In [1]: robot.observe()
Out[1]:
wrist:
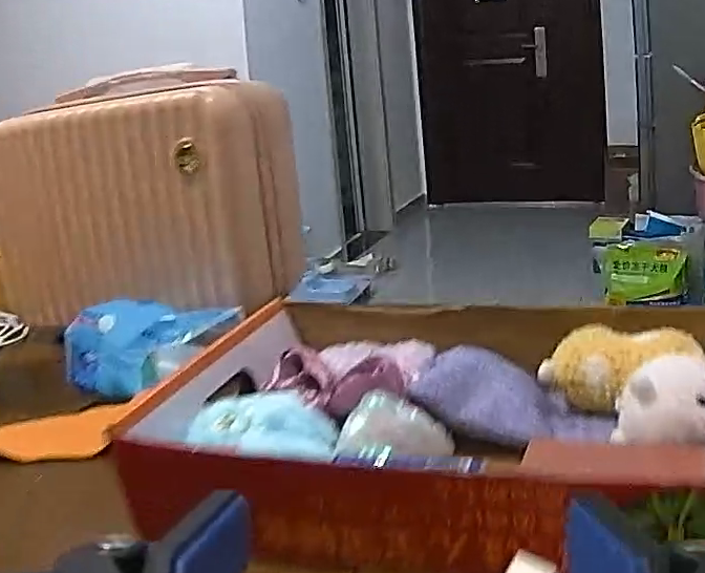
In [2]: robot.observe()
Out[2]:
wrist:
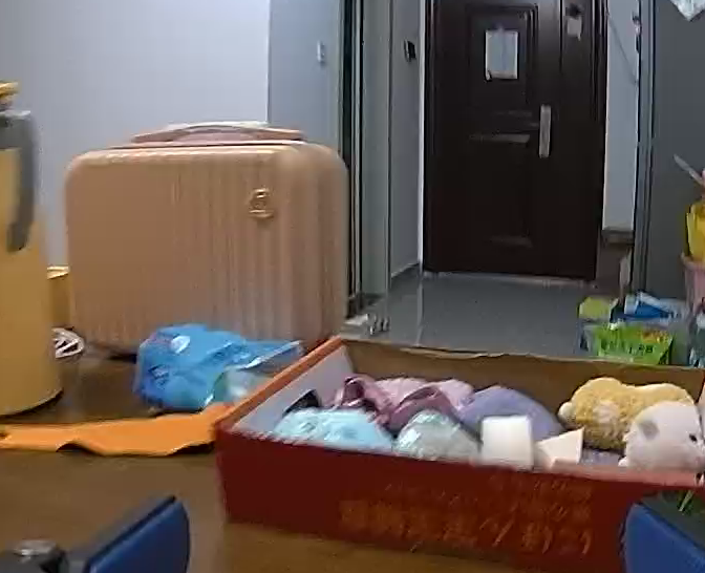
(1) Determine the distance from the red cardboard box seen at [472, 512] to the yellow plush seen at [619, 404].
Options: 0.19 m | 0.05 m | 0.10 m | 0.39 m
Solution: 0.19 m
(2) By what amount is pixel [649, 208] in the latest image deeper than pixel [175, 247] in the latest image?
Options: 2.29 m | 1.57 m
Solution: 2.29 m
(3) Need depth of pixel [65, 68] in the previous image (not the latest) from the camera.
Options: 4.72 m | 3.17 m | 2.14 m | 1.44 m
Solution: 3.17 m
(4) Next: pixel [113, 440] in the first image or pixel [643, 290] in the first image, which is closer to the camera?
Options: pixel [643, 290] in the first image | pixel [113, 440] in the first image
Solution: pixel [113, 440] in the first image
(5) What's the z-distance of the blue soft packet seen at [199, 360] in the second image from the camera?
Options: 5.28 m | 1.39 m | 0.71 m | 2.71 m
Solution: 0.71 m
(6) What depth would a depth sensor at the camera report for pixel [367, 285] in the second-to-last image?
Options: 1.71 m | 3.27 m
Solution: 3.27 m
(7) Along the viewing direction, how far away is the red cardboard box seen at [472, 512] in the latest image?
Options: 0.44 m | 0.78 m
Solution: 0.44 m
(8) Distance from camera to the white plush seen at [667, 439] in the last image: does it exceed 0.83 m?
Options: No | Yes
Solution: No
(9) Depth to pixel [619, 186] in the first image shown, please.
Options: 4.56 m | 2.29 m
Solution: 4.56 m
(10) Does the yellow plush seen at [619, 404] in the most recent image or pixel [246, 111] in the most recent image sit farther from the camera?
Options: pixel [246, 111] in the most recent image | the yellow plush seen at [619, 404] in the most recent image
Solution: pixel [246, 111] in the most recent image
